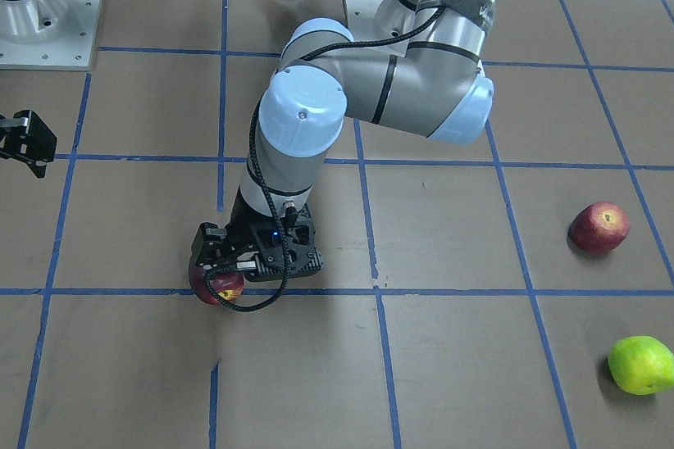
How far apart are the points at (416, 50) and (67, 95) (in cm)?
67.4
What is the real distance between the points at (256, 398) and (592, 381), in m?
0.48
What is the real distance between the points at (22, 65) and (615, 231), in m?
1.03
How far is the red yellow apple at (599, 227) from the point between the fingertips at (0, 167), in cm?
84.0
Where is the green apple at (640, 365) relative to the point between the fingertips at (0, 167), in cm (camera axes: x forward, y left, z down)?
12.4, -79.2, 25.5
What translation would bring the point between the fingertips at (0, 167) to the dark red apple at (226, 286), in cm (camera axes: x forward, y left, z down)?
16.1, -24.0, 15.4
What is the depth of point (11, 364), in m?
0.79
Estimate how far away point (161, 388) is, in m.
0.78
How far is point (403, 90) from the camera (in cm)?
57.8
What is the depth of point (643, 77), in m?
1.11
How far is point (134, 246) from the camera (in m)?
0.89
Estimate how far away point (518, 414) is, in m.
0.78
